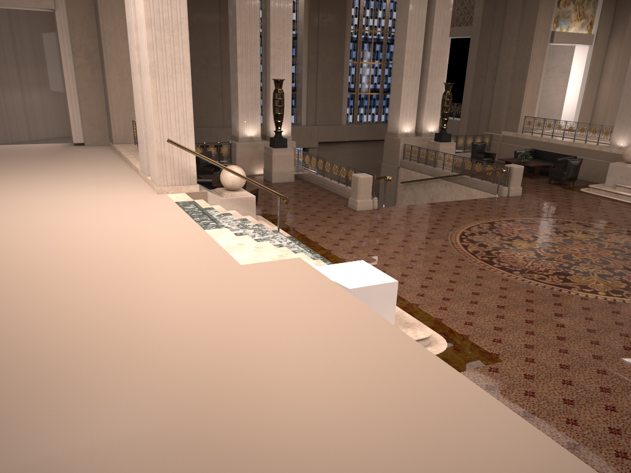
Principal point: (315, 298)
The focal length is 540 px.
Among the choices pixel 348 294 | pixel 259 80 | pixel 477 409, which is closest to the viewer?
pixel 477 409

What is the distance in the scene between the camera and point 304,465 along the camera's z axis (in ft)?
10.5

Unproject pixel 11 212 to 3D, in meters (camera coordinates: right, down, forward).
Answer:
(-4.59, -1.30, 8.19)

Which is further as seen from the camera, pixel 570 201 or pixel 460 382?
pixel 570 201

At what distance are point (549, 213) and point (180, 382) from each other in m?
11.8

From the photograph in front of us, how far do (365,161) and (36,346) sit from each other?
78.4 ft

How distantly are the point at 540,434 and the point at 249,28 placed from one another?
1501cm

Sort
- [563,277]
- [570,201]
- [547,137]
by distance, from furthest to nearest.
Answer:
[547,137] > [570,201] > [563,277]

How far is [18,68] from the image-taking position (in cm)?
1943

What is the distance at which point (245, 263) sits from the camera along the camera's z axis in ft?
21.1

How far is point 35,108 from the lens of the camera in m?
20.1

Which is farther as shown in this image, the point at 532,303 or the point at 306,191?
the point at 306,191

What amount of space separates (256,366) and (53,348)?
1668mm

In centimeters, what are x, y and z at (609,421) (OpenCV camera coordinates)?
(290, 121, 536)

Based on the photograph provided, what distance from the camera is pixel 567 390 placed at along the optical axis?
5864mm

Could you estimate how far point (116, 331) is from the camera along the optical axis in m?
4.72

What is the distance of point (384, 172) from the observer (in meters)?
19.7

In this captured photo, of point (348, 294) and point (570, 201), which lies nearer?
point (348, 294)

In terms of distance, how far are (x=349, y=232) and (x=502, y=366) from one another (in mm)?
5577

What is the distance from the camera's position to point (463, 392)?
3986 mm

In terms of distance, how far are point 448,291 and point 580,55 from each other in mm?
18464

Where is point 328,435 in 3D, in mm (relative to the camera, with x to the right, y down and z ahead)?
(85, 873, 3475)

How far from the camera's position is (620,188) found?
1547 cm
